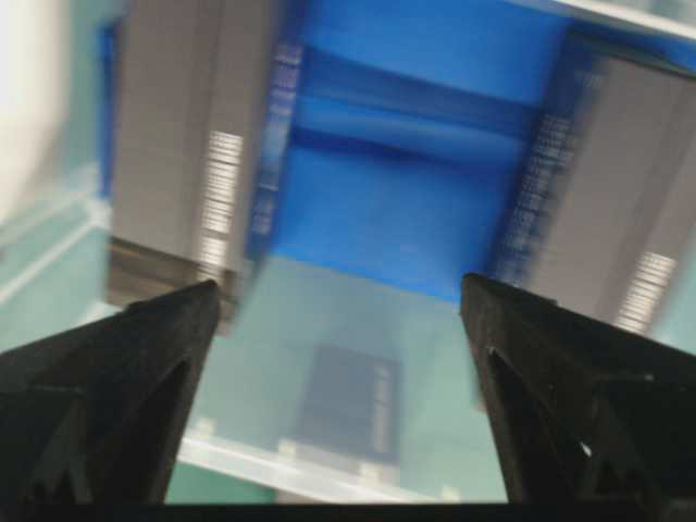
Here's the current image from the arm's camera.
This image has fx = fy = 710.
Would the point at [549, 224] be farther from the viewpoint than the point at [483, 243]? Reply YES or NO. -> NO
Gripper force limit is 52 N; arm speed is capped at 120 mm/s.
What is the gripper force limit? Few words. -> 52 N
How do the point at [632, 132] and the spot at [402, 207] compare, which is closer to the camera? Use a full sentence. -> When the point at [632, 132] and the spot at [402, 207] are compared by distance to the camera, the closer is the point at [632, 132].
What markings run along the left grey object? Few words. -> Rows of small pale marks
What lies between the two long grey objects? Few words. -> A bright blue area
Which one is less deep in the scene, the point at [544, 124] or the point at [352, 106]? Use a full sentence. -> Between the point at [352, 106] and the point at [544, 124], the nearer to the camera turns out to be the point at [544, 124].
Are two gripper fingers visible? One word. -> Yes
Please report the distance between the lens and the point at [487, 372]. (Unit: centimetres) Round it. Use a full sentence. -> The z-distance from the camera to the point at [487, 372] is 14 centimetres.
